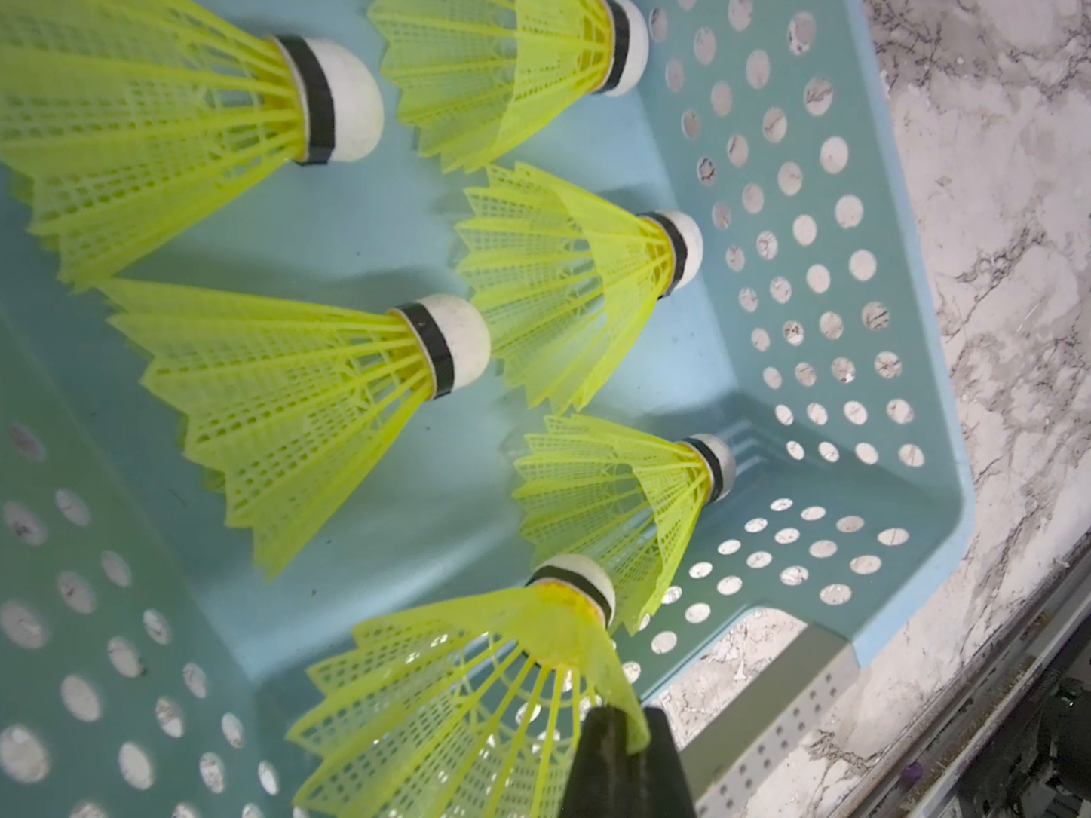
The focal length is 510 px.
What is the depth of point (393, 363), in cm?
12.8
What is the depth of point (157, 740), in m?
0.10
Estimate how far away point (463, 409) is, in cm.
16.4
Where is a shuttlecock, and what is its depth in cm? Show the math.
Pixel: (571, 267)
Edge pixels: (459, 264), (647, 321)
Apparent size = √((647 - 459)² + (321 - 264)²) = 196 px
Physical size ≈ 6.2 cm
Depth = focal length × physical size / apparent size = 510 × 6.2 / 196 = 16.1 cm
